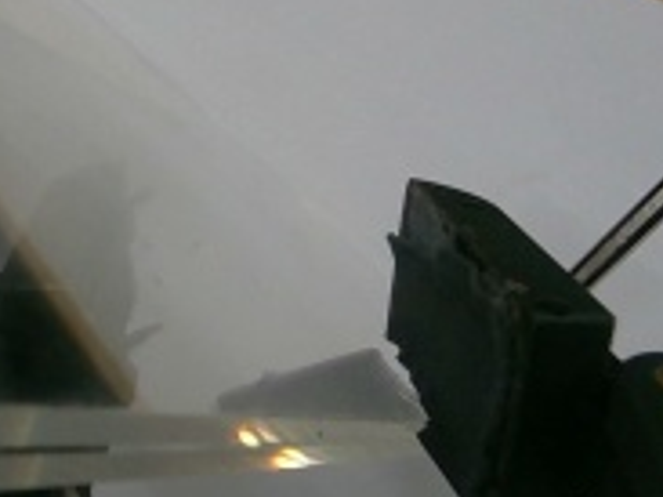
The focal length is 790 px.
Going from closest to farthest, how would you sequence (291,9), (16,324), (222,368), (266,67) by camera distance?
(16,324), (222,368), (266,67), (291,9)

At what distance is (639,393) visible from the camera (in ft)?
0.247

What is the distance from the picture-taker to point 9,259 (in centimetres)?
18.4

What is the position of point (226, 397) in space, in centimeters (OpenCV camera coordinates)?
(-2.3, 3.2, 17.1)

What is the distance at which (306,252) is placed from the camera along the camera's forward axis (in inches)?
8.07

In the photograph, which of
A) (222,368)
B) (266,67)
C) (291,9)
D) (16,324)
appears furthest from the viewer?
(291,9)

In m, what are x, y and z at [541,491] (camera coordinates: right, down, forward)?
(0.020, 0.024, 0.085)

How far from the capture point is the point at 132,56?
0.816 ft

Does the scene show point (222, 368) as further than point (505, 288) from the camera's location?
Yes

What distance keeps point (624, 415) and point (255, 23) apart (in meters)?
0.224

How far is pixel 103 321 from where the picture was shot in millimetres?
178

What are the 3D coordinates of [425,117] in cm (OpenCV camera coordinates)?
(2.8, -4.0, 25.2)

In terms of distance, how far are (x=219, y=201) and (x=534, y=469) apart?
14.2cm

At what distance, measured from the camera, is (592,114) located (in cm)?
26.7

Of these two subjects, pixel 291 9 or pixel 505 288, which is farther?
pixel 291 9

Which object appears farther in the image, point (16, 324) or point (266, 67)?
point (266, 67)

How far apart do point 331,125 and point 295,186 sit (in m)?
0.031

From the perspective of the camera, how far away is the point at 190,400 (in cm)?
16.9

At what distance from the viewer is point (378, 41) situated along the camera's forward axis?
27.8cm

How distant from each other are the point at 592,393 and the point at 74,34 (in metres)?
0.220

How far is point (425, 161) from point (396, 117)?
0.067ft

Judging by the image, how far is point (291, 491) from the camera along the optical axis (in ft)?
0.527

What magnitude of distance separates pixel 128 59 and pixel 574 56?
0.504 ft
